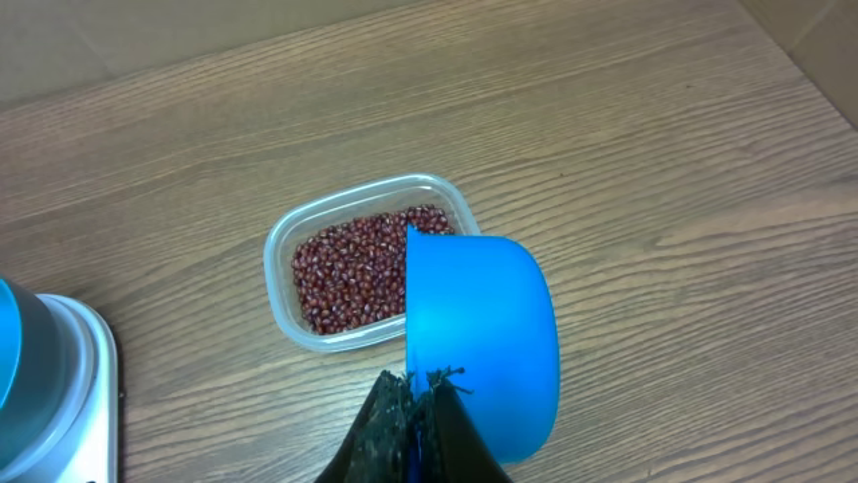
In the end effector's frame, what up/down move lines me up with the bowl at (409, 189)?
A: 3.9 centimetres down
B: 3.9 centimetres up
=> A
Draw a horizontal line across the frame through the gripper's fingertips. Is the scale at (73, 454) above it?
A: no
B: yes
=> A
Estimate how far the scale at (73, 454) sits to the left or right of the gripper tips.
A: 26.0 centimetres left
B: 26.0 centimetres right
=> A
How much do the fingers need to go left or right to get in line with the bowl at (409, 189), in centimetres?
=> 1.5 centimetres left
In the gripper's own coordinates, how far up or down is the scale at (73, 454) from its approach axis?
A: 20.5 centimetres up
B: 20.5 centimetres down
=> B
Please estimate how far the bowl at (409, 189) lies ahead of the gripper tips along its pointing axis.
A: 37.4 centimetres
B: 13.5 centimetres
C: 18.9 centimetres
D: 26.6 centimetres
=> D
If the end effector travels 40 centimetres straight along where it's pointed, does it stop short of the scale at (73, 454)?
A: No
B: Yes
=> A
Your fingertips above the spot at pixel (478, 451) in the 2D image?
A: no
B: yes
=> B
